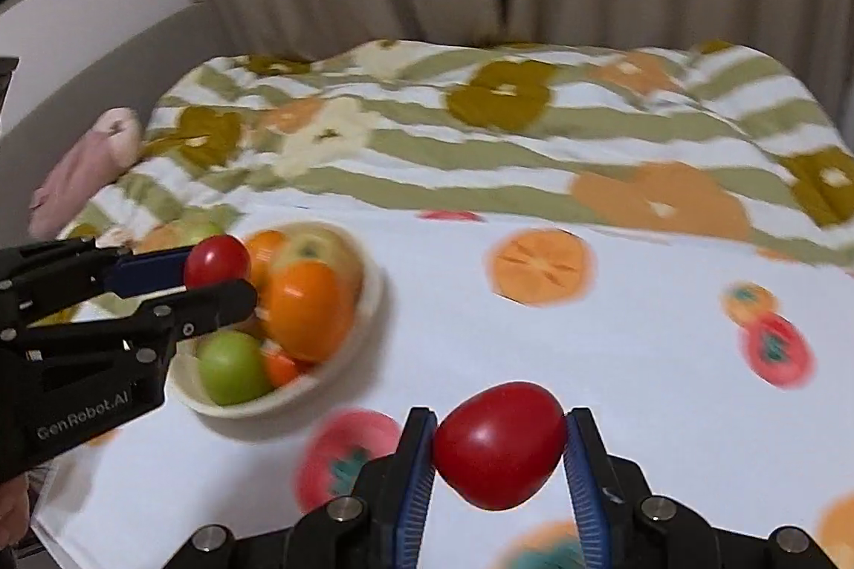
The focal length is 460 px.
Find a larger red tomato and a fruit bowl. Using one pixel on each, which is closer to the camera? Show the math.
Larger red tomato: pixel (500, 443), depth ≈ 10.3 cm
Fruit bowl: pixel (186, 387), depth ≈ 29.0 cm
Depths: 10.3 < 29.0
Closer: larger red tomato
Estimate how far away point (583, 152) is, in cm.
75.7
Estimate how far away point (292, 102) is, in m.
1.076
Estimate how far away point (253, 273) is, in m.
0.334
